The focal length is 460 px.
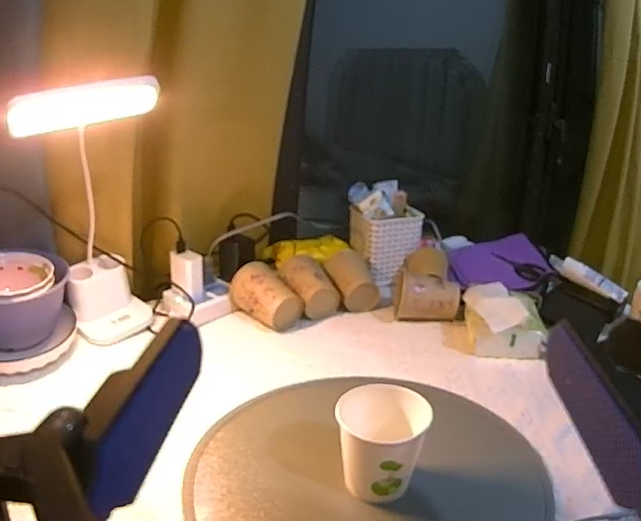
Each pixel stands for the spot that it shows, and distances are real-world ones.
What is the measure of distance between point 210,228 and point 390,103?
19.23 inches

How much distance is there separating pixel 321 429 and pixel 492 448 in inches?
6.55

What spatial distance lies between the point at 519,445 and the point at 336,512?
0.193 m

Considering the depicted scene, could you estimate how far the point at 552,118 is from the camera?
1.124 meters

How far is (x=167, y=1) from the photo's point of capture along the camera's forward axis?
51.0 centimetres

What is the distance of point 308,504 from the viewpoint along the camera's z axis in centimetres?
33.6

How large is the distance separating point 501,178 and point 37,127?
1.244 meters

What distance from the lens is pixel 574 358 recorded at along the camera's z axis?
0.094 metres

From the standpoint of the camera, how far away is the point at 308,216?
0.850 m

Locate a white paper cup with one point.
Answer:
(383,441)

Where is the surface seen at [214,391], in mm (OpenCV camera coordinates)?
(-116, 143, 477)

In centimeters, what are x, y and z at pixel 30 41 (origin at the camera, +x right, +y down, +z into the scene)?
(-34.4, -23.3, 40.7)

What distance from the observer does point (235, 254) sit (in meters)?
0.652

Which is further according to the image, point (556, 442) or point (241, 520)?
point (556, 442)

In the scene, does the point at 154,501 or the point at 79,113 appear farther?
the point at 79,113

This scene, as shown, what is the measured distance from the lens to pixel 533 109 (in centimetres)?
115.3

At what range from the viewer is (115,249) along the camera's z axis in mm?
582
